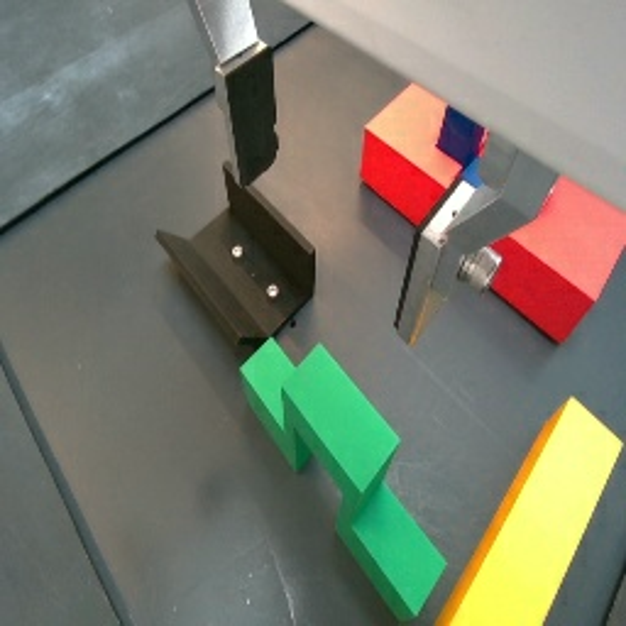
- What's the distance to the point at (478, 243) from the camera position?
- around 102 mm
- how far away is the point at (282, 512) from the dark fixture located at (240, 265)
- around 176 mm
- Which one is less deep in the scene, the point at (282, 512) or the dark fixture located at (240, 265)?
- the point at (282, 512)
